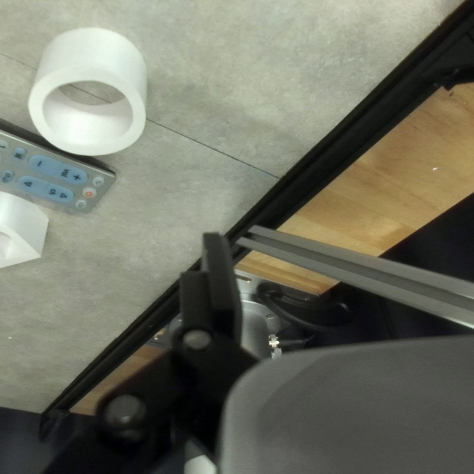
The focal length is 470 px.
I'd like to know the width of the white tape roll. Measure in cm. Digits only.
6.2
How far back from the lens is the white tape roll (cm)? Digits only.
25.3
